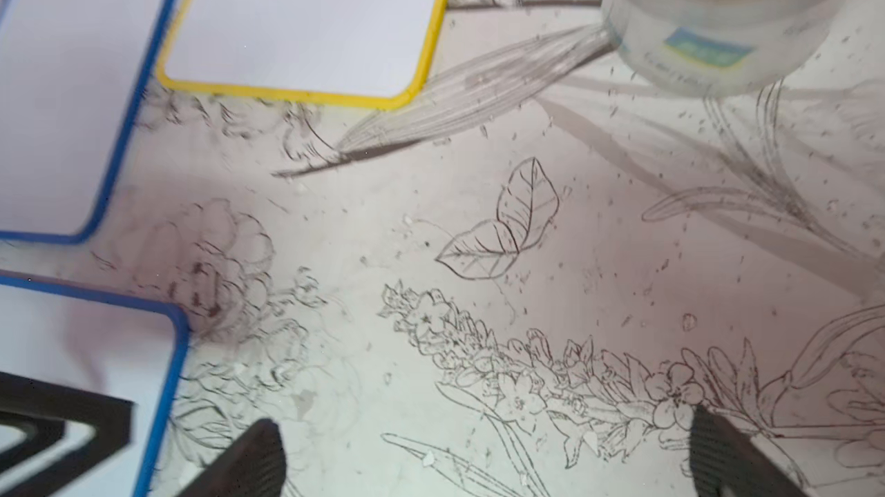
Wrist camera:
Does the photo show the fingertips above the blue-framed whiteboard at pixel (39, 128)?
no
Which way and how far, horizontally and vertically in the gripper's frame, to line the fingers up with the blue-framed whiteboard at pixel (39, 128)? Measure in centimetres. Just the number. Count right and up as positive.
-34.7, -3.8
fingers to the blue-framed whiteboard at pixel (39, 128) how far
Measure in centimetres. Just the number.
44.2
